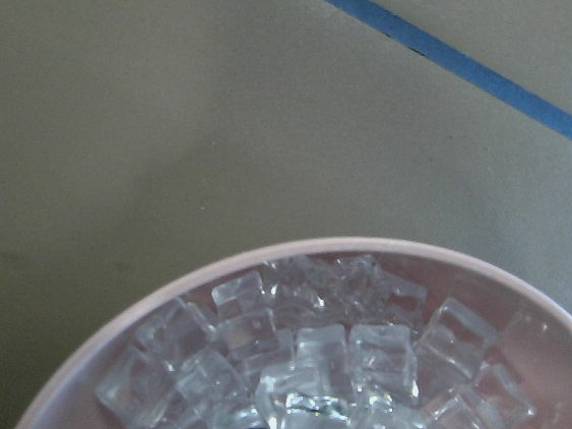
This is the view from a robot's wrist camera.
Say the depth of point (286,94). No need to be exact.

215 millimetres

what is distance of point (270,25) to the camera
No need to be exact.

210 millimetres

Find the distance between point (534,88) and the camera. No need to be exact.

227 millimetres

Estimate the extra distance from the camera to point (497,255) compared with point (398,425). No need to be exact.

65 millimetres

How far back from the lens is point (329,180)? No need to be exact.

222 millimetres

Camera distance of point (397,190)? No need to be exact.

226 millimetres

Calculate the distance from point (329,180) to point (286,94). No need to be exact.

45 millimetres

